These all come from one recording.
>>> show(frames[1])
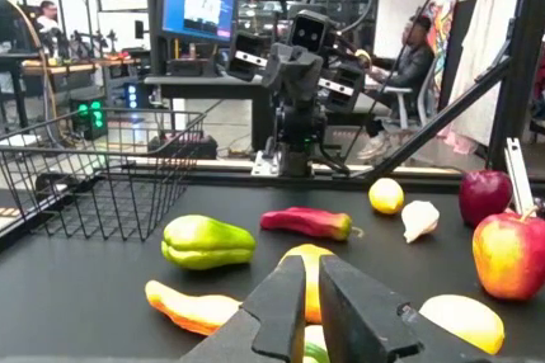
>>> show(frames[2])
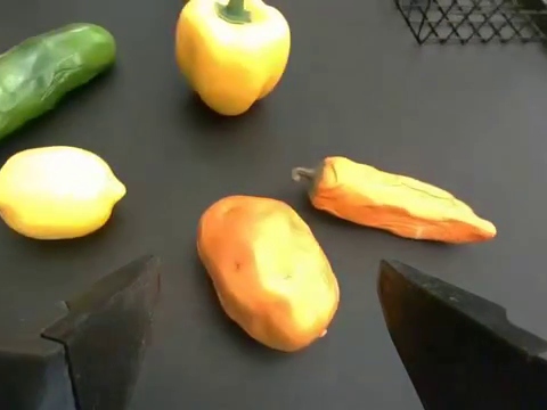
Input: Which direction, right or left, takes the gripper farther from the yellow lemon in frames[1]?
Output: left
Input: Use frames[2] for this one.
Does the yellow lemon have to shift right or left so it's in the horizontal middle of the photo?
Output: right
